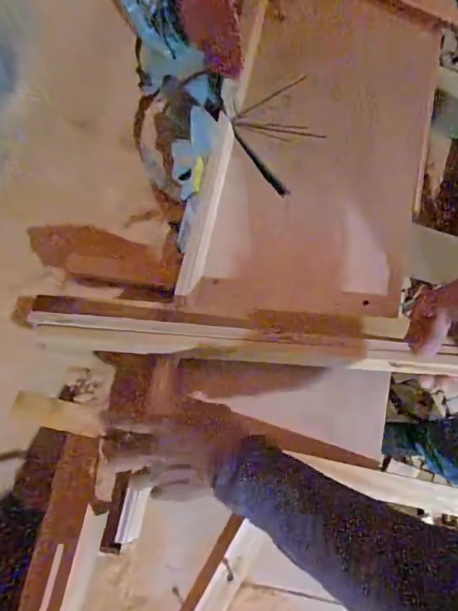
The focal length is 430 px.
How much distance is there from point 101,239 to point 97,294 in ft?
0.294

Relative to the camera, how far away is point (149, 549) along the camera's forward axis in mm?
539

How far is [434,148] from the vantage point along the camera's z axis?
1.307m

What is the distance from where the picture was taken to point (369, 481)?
0.487m

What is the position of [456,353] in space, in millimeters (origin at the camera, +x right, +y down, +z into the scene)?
(278, 60, 483)

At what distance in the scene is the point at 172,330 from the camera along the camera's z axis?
0.530 metres

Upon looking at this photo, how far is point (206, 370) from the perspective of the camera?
1.817 ft

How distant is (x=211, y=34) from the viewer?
634mm

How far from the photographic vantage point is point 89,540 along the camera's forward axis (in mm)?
547

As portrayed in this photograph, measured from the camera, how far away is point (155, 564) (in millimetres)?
533

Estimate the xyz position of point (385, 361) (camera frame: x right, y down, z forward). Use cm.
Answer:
(19.4, 7.0, 49.9)

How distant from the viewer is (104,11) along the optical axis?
693 millimetres

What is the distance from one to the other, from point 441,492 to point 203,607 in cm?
30.6

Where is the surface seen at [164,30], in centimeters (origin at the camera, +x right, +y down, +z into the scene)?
(-7.7, -36.6, 62.5)

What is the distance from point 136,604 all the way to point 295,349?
0.348 meters

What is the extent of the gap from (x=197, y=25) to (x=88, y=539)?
26.63 inches
